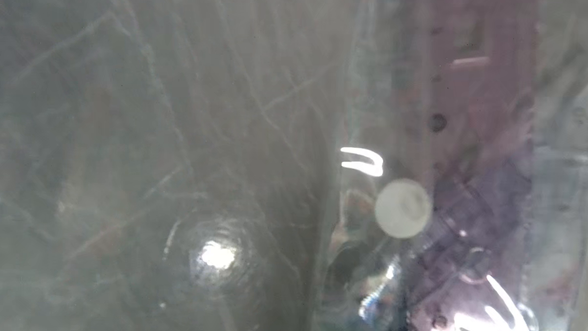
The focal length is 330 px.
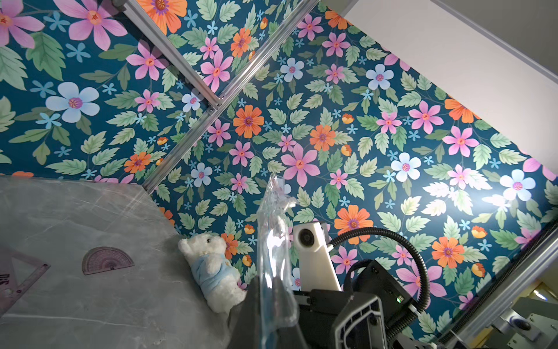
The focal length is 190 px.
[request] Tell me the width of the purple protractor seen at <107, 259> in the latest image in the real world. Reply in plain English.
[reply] Just about 5.3 cm.
